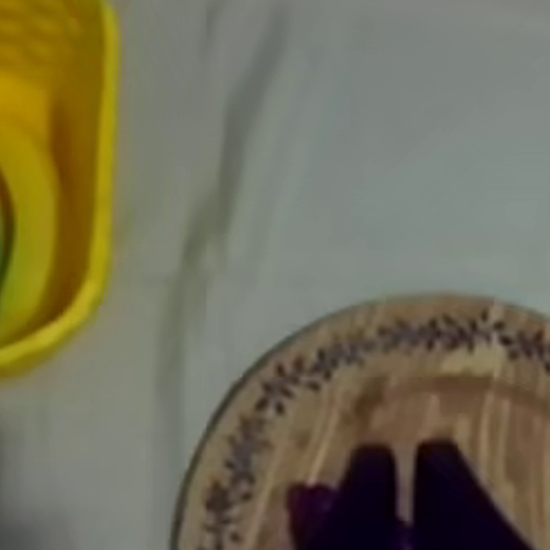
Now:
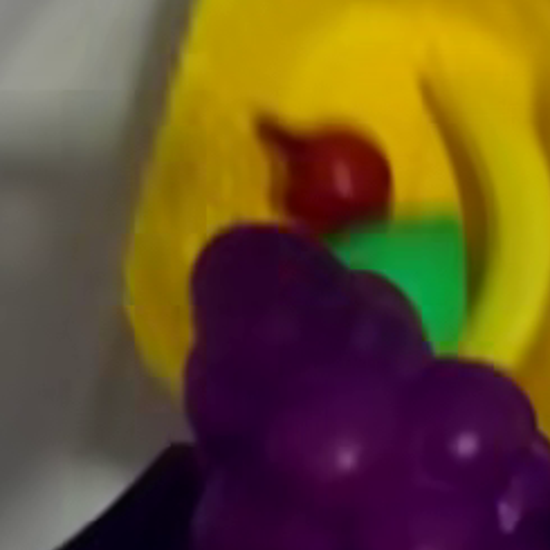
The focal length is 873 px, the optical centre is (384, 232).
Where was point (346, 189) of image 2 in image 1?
out of view
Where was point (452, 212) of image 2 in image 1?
out of view
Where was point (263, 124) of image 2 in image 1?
out of view
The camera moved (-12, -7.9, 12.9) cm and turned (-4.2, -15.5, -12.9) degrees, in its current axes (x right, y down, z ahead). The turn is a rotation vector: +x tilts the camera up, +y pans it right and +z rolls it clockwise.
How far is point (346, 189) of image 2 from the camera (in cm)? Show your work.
Same point in image 1: out of view, so can't triangulate
Depth ≈ 36.5 cm
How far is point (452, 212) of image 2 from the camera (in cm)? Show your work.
Same point in image 1: out of view, so can't triangulate
Depth ≈ 39.5 cm
